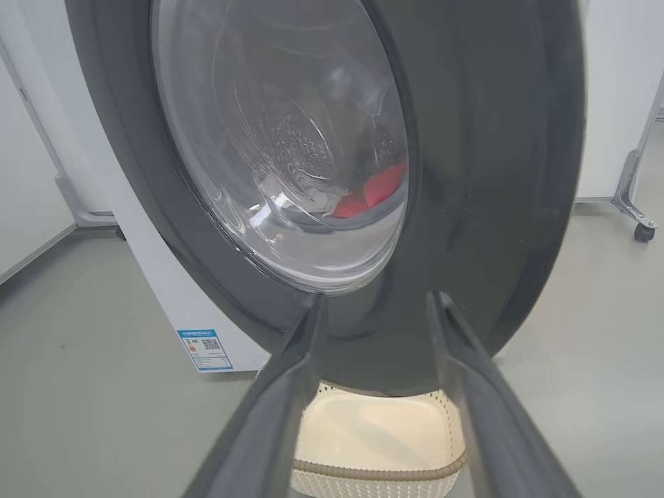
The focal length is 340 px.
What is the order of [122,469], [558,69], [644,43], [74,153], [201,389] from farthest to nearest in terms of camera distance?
[74,153] > [644,43] > [201,389] > [122,469] > [558,69]

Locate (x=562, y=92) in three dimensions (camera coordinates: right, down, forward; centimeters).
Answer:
(9.8, -6.7, 13.5)

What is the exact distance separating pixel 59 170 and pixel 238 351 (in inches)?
38.12

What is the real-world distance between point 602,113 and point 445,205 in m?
1.03

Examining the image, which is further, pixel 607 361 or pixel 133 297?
pixel 133 297

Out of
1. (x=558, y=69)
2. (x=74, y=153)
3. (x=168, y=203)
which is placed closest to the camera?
(x=558, y=69)

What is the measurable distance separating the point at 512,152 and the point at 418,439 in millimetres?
500

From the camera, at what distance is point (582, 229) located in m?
1.00

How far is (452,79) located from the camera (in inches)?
6.33

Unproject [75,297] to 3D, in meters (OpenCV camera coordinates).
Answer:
(-0.690, 0.131, 0.976)

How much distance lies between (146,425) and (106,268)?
0.65m

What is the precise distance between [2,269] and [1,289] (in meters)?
0.13

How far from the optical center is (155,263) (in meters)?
0.54

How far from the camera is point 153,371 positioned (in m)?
0.71

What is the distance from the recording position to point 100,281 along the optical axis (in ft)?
3.37

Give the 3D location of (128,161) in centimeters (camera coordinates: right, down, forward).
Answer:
(-22.9, -9.9, 41.4)

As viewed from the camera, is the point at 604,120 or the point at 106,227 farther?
the point at 106,227

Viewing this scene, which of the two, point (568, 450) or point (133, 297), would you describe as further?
point (133, 297)

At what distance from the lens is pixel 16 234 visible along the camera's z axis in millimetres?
1011

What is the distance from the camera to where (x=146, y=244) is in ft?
1.71

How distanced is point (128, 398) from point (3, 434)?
0.21m

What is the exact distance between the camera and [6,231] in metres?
0.98

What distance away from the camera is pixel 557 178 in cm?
14.9
